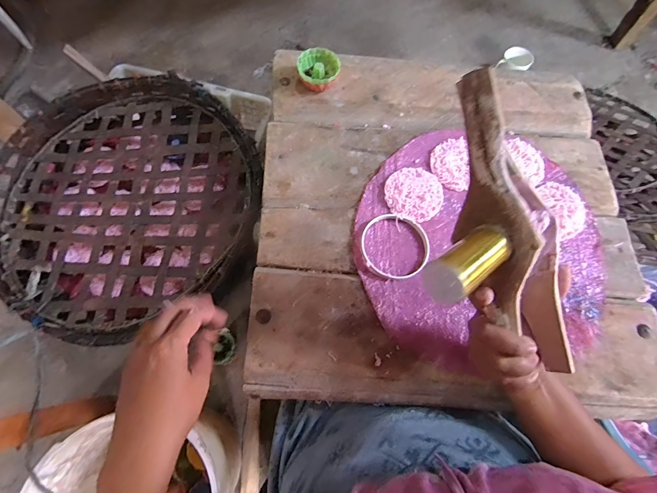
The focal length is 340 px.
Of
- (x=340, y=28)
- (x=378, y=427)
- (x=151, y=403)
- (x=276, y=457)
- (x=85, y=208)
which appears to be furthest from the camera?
(x=340, y=28)

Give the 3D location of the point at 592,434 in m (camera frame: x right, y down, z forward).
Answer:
(0.278, 0.198, 0.355)

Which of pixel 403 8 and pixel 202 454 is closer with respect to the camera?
pixel 202 454

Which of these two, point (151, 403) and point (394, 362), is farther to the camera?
point (394, 362)

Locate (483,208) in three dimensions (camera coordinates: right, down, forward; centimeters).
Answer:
(12.7, -3.1, 27.8)

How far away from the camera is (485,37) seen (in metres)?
1.028

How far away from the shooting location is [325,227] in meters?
0.457

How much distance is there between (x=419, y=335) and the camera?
1.344ft

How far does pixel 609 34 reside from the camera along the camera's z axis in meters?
1.043

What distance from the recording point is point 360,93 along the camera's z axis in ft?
1.728

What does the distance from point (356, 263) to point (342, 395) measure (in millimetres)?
159

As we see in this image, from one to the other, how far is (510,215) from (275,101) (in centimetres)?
39.0

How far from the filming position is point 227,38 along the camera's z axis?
3.366 feet

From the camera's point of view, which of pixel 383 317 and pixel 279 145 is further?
pixel 279 145

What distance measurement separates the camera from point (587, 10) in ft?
3.492

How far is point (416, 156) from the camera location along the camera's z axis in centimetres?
49.4

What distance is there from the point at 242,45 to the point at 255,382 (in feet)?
3.273

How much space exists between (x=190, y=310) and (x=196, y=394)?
7.2 cm

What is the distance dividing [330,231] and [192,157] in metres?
0.291

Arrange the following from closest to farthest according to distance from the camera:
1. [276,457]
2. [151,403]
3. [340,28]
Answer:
[151,403], [276,457], [340,28]

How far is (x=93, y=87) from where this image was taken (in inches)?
23.42

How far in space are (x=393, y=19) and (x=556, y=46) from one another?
505mm

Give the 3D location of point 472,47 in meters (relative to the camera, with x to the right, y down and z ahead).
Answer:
(0.432, -0.594, 1.017)
